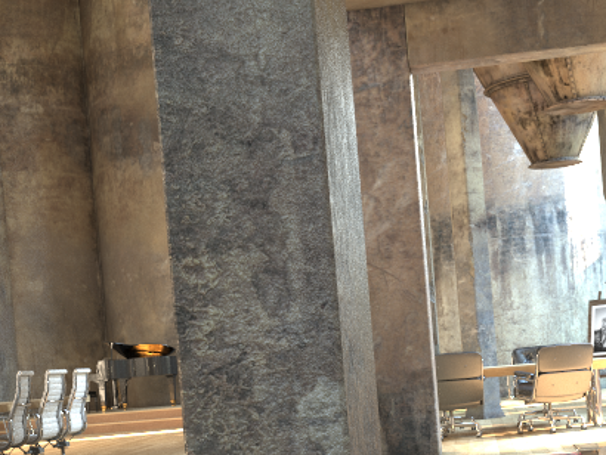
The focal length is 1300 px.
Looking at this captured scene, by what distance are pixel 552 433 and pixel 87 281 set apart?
50.8 ft

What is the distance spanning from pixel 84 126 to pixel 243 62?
79.8 feet

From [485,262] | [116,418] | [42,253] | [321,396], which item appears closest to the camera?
[321,396]

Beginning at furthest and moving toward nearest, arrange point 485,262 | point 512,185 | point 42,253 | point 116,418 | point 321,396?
point 42,253, point 512,185, point 116,418, point 485,262, point 321,396

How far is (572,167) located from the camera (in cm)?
2477

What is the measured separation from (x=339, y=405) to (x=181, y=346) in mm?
456

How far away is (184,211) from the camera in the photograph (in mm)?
3516

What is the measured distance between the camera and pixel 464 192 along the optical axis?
1718cm

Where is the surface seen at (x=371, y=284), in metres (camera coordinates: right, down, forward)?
(0.58, 0.49, 11.14)

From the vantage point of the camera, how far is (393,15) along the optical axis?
446 inches

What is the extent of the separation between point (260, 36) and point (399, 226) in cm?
770

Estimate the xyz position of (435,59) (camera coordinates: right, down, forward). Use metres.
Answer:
(1.10, -1.39, 11.25)

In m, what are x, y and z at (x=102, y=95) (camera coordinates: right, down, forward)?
(-4.02, -2.62, 26.43)

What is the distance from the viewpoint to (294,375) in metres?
3.43

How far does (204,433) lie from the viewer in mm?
3452

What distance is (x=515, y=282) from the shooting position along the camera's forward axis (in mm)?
24259

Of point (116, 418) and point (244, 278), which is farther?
point (116, 418)

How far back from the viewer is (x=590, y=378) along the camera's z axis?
13.1 meters

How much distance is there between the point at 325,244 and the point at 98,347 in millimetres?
23801

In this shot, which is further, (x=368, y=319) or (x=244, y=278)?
(x=368, y=319)

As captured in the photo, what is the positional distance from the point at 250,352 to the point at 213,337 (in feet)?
0.36

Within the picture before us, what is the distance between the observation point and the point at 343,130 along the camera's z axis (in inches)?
161

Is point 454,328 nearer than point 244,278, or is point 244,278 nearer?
point 244,278
